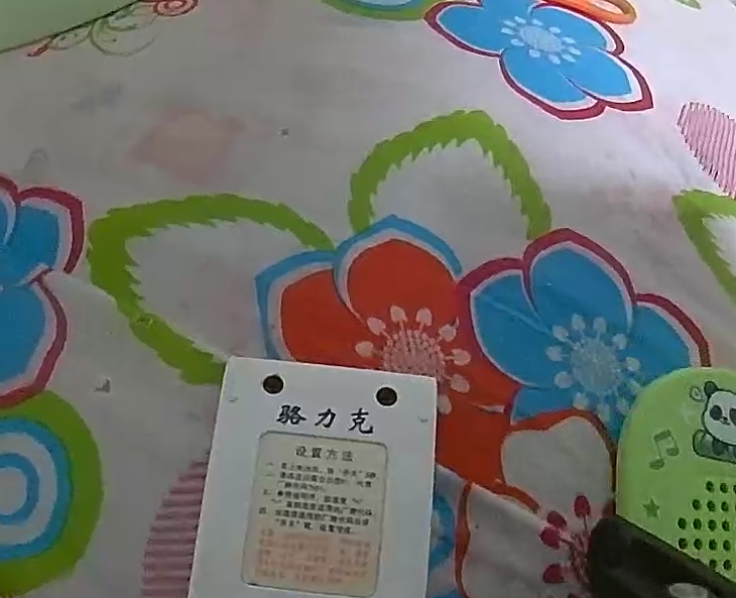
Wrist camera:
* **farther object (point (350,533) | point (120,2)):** point (120,2)
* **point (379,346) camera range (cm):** 15.2
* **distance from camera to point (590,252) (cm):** 17.6
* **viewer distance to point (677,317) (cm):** 16.9
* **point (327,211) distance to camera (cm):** 17.2
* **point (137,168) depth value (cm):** 17.5
